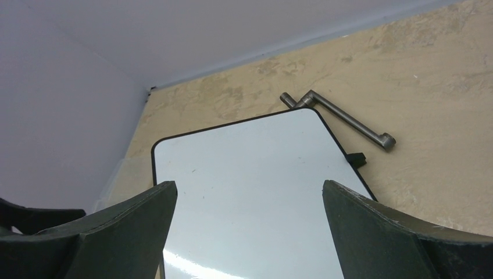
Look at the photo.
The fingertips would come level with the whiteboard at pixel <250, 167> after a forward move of 16.1 cm.
